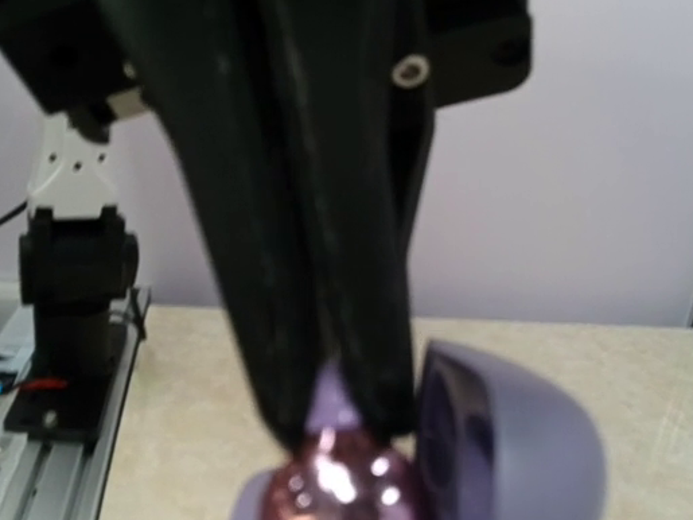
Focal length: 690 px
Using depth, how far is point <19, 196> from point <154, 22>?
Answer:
71.3 centimetres.
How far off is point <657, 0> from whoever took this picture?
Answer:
75.4 centimetres.
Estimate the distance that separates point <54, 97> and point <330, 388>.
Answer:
8.5 centimetres.
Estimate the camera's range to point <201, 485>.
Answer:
43.0 centimetres.
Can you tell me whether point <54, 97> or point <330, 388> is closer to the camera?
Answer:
Point <330, 388>.
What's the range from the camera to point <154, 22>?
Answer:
7.7 centimetres.
